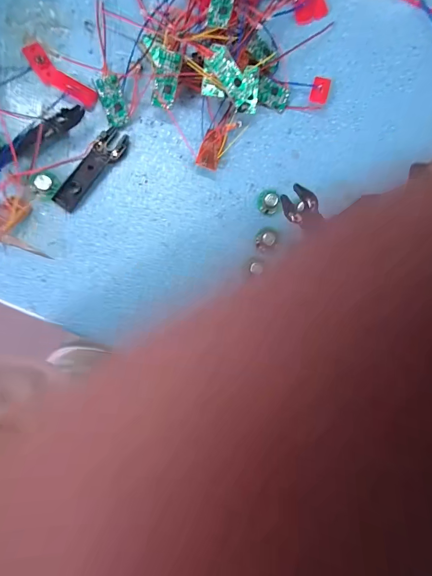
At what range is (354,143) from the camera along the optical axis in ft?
1.02

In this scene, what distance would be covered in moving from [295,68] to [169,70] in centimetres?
14.0

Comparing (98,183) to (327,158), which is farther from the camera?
(327,158)

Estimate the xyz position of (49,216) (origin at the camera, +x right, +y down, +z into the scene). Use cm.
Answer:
(-15.8, -6.7, 27.0)

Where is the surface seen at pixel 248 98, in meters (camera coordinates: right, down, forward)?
(0.033, -0.191, 0.286)

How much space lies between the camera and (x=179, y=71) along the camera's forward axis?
10.50 inches

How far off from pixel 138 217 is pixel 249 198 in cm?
11.5

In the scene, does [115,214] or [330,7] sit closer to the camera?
[115,214]

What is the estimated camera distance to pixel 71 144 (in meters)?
0.28

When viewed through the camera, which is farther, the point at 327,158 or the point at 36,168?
the point at 327,158

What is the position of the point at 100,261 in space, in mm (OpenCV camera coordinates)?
(-112, -26, 275)

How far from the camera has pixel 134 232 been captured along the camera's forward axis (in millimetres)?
280

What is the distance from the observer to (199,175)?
29.2 cm

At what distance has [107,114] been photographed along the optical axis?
27.8cm

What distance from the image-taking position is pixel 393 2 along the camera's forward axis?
12.93 inches

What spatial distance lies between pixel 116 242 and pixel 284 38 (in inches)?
11.33

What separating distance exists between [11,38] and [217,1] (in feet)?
0.65

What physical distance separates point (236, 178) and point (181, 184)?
58mm

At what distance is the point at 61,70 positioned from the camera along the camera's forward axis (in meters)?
0.28

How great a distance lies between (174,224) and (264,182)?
0.10 meters

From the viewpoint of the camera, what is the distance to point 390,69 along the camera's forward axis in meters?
0.32
